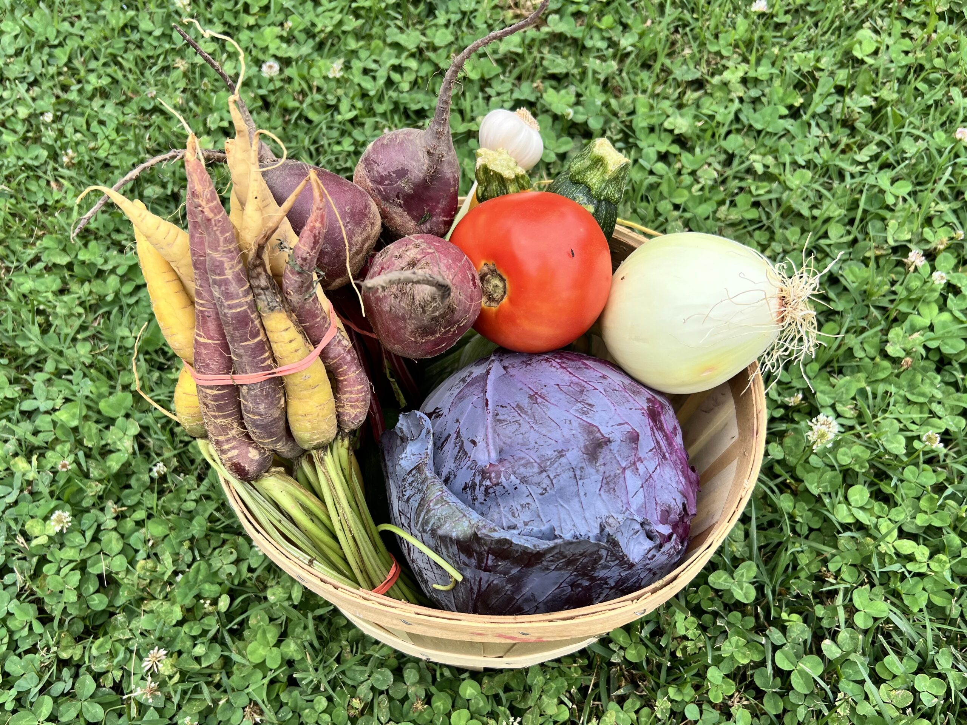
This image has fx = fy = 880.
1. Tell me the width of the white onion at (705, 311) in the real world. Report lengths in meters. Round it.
0.08 meters, roughly.
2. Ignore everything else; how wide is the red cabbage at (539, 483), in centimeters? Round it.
It measures about 15 centimeters.
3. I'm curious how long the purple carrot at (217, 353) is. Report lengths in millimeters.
Best guess, 168 millimeters.
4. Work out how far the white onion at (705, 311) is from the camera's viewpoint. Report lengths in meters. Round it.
Roughly 0.46 meters from the viewpoint.
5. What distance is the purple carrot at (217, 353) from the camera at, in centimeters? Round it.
Estimated at 42 centimeters.
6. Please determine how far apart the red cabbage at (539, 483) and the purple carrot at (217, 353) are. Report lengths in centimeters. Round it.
Estimated: 17 centimeters.
